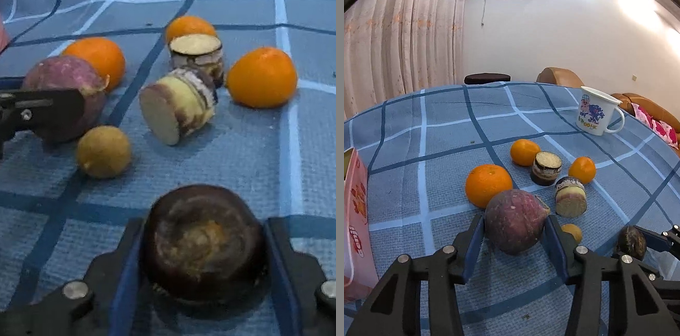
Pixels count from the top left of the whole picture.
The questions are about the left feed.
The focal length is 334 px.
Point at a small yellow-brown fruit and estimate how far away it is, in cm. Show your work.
Position in the image: (104, 152)
Endpoints: (104, 125), (104, 179)
Span in the image = 179 − 125 = 54 px
Actual span ≈ 2.6 cm
Distance = focal length × actual span ÷ span in the image = 334 × 2.6 ÷ 54 = 16.1 cm
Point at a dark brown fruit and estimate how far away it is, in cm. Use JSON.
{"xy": [204, 242], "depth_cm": 10.0}
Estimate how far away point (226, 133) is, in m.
0.180
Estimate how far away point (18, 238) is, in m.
0.135
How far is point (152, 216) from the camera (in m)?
0.109
